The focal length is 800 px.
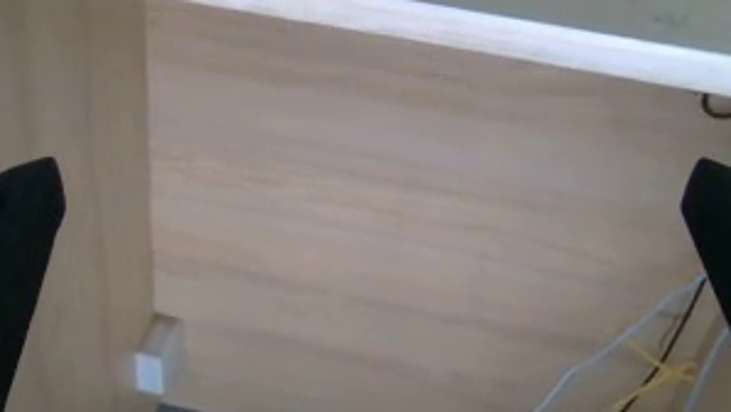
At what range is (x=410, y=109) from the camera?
2.829 ft

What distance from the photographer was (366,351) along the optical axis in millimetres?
1084

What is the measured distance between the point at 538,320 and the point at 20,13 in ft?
2.270

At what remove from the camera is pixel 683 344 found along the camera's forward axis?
97.5 cm

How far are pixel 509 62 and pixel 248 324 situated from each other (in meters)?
0.502

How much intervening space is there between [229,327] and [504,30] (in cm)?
81.4

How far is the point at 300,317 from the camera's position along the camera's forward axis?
3.480 ft

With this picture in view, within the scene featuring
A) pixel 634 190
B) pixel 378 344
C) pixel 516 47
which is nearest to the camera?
pixel 516 47

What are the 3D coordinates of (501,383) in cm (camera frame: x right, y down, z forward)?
(17.9, 24.3, 108.2)

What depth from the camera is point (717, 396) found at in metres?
0.921

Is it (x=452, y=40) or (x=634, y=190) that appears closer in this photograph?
(x=452, y=40)

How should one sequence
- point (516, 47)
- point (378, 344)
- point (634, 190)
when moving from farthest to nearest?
1. point (378, 344)
2. point (634, 190)
3. point (516, 47)

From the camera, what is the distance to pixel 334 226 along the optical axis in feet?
3.167

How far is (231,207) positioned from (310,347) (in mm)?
247

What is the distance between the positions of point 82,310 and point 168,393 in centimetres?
37.8

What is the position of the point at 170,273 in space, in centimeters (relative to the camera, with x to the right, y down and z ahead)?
(-25.9, 9.2, 103.6)

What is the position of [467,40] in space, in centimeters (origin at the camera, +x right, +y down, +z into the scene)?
(4.3, -7.1, 35.3)

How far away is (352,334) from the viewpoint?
1.068 meters

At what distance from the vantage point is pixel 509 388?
108.7cm

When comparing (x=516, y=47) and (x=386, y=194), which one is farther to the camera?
(x=386, y=194)

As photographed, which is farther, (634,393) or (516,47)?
(634,393)

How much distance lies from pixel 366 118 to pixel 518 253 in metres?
0.248

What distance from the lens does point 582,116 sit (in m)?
0.845
